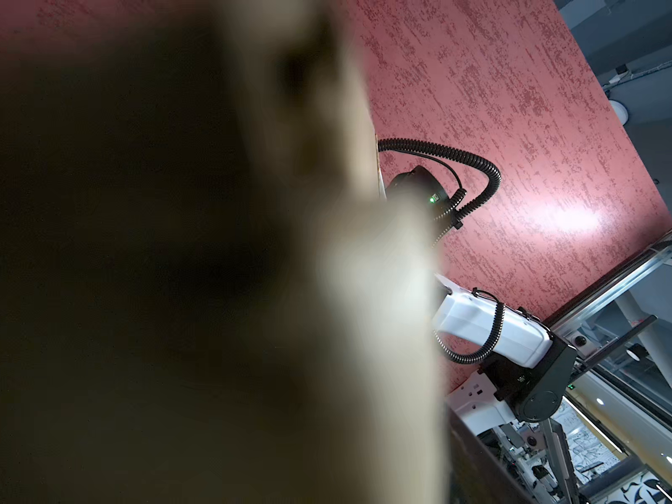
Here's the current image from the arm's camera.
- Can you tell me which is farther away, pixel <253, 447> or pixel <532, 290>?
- Pixel <532, 290>
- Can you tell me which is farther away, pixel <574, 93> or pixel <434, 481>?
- Pixel <574, 93>
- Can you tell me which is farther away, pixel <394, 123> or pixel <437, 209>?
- Pixel <394, 123>
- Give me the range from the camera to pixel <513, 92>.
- 25.6 inches
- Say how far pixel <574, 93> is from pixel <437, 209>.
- 25.1 inches
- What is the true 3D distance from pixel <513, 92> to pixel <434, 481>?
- 31.4 inches
